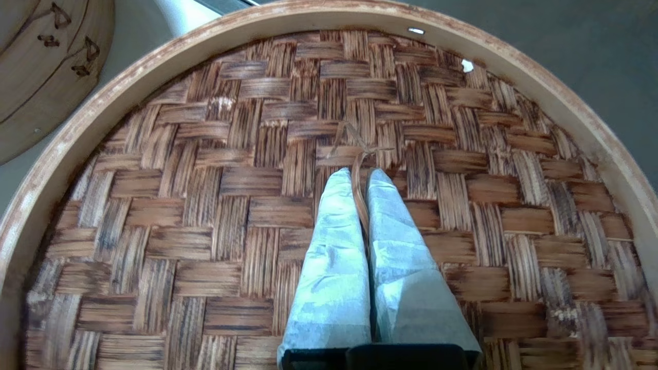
Q1. Which is at less depth: the lid located at <205, 205> or pixel <429, 42>? Answer in JSON.
A1. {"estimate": "lid located at <205, 205>"}

Q2. From the camera's point of view, is pixel <103, 243> more than 20 cm away? Answer in JSON.
A2. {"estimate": false}

Q3. How far off is pixel <583, 281> from whoever took this picture, in centimetres? Answer in JSON.
A3. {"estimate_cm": 13.7}

